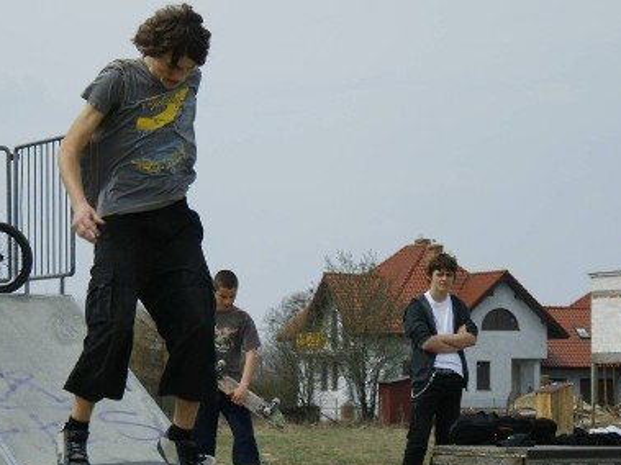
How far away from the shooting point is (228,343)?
14315 millimetres

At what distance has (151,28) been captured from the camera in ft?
25.8

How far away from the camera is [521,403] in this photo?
2749 inches

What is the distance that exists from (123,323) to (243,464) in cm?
686

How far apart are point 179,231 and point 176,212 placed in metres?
0.09

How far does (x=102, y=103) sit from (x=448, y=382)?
22.5ft

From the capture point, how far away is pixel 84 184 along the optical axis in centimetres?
786

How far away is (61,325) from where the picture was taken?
52.1 feet

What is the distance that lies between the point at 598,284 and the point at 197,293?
1467 cm

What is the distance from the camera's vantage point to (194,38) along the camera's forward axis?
7.85 meters

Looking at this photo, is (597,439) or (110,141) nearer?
(110,141)

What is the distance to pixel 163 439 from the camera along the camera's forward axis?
7909 millimetres

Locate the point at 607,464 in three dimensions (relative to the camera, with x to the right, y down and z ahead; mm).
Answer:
(2107, 1649, 13696)

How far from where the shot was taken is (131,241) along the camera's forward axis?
7.68 metres

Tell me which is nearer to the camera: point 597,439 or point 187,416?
point 187,416

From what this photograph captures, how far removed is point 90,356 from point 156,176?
2.55ft

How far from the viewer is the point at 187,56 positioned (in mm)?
7875

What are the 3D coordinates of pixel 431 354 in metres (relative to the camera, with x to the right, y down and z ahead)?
(0.89, 0.90, 14.10)

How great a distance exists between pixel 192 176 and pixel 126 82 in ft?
1.53

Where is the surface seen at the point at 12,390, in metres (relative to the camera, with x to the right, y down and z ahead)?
(-2.28, 1.21, 14.59)
